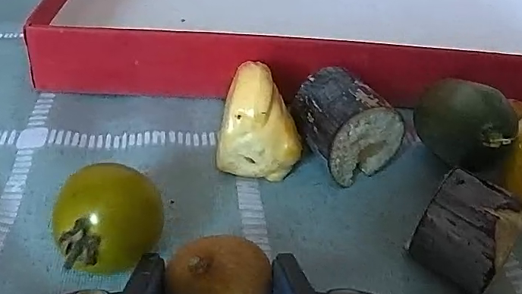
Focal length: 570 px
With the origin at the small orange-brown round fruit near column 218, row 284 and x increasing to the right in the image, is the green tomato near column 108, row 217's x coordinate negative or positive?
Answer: Negative.
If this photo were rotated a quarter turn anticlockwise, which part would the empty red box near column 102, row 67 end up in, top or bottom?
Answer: Bottom.
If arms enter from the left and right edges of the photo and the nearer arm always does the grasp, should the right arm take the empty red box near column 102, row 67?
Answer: No.
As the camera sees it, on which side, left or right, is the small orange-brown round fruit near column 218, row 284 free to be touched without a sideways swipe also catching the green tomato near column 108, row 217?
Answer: Right.
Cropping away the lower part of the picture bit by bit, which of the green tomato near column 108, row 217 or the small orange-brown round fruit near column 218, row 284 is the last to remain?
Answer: The green tomato.
